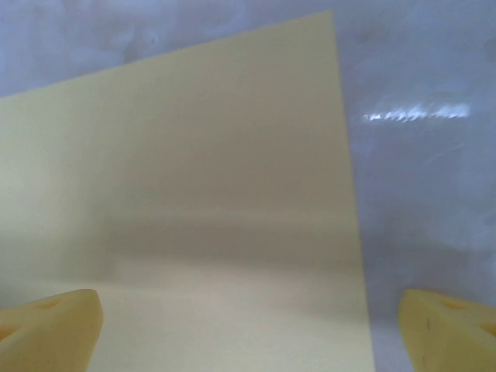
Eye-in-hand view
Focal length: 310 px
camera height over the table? 8.8 centimeters.
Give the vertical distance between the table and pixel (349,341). 0.0 centimeters.
